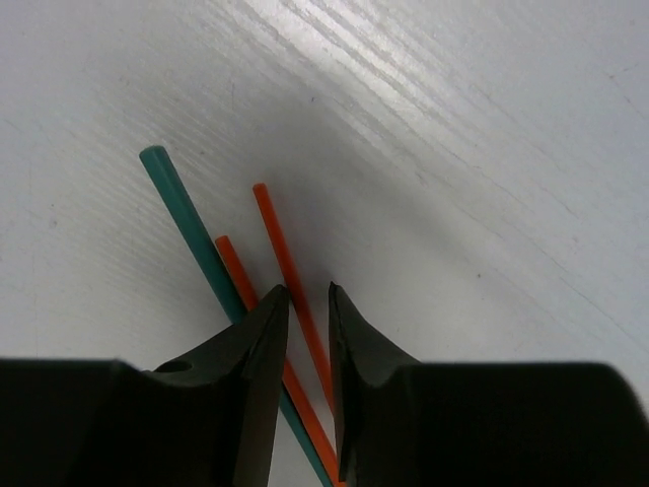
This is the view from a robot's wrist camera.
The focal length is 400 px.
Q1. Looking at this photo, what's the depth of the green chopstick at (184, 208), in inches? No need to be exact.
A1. 5 inches

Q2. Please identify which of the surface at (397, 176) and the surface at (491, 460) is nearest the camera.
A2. the surface at (491, 460)

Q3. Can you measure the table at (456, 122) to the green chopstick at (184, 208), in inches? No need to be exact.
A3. 4 inches

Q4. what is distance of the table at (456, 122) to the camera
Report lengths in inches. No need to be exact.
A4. 5 inches

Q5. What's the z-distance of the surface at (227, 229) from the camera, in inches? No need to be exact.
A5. 6 inches

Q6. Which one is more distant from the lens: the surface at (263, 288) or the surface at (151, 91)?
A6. the surface at (263, 288)

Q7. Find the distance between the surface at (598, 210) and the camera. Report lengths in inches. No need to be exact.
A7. 6 inches

